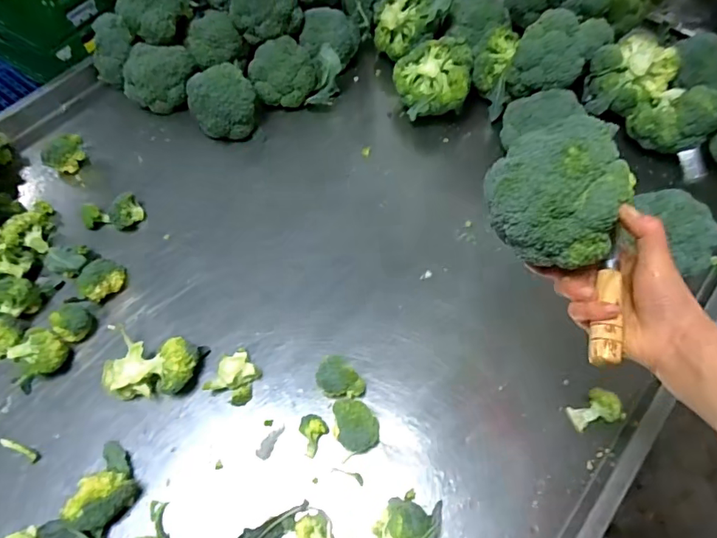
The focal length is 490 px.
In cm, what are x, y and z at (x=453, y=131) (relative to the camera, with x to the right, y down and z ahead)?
(16.4, -23.7, 83.8)

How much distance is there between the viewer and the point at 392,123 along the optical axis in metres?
0.845

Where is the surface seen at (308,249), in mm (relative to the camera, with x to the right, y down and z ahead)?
(-75, -29, 727)

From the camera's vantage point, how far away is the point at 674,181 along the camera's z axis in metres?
0.765

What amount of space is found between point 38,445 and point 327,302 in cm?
40.3

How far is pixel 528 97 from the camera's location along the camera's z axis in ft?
2.468

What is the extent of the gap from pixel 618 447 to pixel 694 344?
0.257 m

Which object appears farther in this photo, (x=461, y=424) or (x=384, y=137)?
(x=384, y=137)

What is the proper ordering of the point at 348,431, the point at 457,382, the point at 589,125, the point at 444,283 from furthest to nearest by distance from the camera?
the point at 444,283
the point at 457,382
the point at 348,431
the point at 589,125

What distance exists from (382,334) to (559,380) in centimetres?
22.9

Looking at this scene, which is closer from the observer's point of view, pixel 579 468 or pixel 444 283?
pixel 579 468

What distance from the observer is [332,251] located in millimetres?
727

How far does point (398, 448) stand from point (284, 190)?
1.399ft

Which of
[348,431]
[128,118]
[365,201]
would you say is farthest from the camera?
[128,118]

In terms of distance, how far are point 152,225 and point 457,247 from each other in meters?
0.469

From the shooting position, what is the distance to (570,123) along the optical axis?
16.37 inches

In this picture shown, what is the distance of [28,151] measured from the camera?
815 millimetres

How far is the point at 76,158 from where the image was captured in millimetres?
783

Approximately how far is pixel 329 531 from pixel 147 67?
730 millimetres

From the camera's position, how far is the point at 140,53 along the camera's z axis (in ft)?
2.596

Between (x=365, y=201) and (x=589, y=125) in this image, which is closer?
(x=589, y=125)

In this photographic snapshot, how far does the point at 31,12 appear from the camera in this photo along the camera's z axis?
1431 millimetres

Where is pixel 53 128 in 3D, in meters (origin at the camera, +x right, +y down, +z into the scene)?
(-0.540, -0.248, 0.850)
